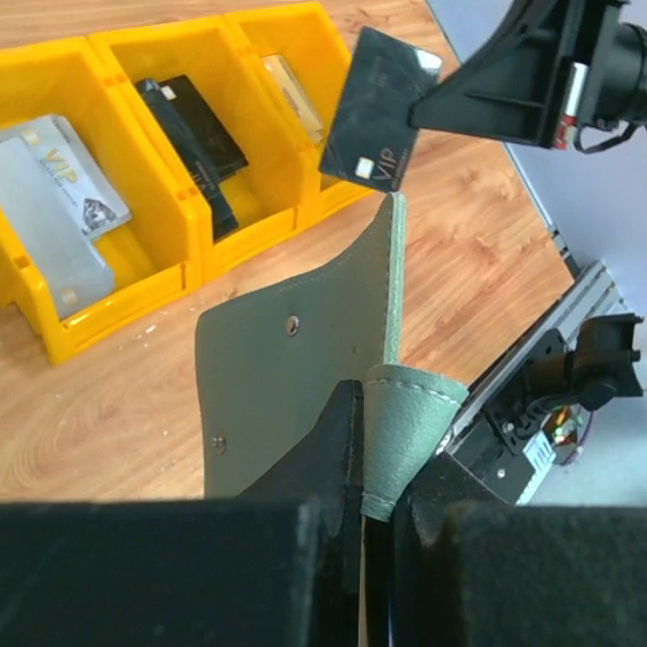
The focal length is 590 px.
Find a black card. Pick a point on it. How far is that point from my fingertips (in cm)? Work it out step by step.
Where the fingertips would meet: at (381, 398), depth: about 14.9 cm
Black card: at (371, 140), depth: about 34.2 cm
Ahead = object depth - fingertip depth = 34.2 - 14.9 = 19.3 cm
Right of the fingertips: about -0.7 cm
Down from the fingertips: about -12.5 cm
Straight-line distance = sqrt(ahead^2 + right^2 + down^2) = sqrt(19.3^2 + (-0.7)^2 + (-12.5)^2) = 23.0 cm
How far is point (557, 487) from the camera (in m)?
0.706
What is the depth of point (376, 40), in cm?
32.3
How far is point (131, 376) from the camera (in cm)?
42.5
